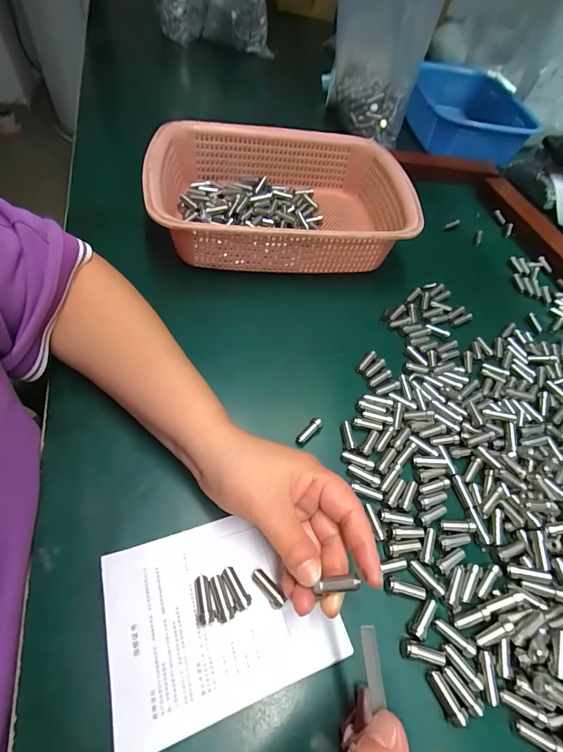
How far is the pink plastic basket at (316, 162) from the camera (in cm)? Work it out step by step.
Edge pixels: (142, 193), (423, 216)
Physical span: about 34.5 cm
Span in the image = sqrt((423 - 142)^2 + (216 - 193)^2) = 282 px
Focal length: about 350 px
Depth = focal length * physical span / span in the image = 350 * 34.5 / 282 = 42.8 cm
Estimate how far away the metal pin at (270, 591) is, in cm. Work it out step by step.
Edge pixels: (254, 570), (283, 605)
Physical span: about 3.0 cm
Span in the image = sqrt((283 - 254)^2 + (605 - 570)^2) = 45 px
Depth = focal length * physical span / span in the image = 350 * 3.0 / 45 = 23.3 cm
